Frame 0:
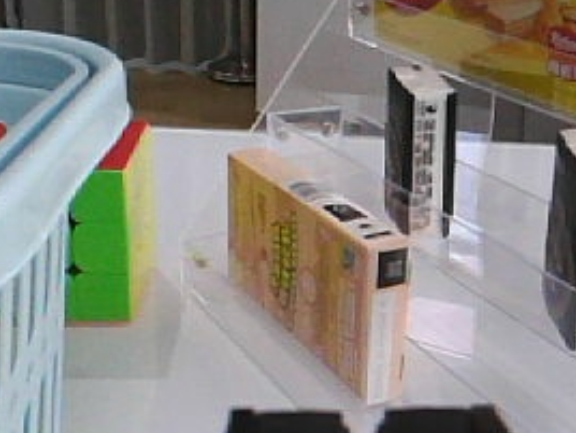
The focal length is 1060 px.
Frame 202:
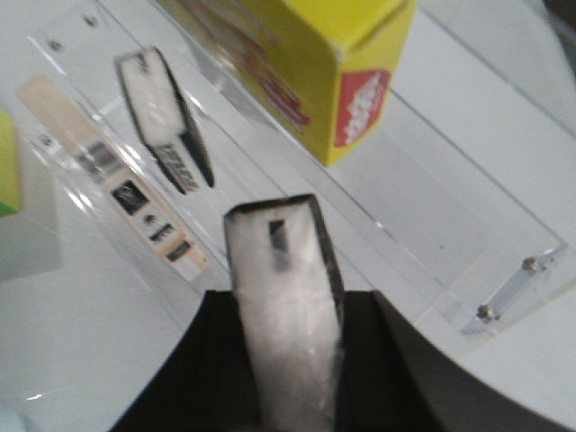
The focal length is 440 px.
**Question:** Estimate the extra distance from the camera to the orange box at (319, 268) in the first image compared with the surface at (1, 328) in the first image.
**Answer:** 20.6 cm

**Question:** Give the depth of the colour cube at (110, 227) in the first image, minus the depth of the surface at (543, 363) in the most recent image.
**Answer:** 23.3 cm

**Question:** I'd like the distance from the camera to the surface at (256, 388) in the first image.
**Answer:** 52.6 cm

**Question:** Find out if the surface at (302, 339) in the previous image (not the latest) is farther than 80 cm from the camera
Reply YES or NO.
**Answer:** NO

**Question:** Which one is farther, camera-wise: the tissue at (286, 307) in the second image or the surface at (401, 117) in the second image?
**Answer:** the surface at (401, 117) in the second image

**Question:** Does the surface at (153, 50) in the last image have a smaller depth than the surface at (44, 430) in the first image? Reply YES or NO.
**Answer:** YES

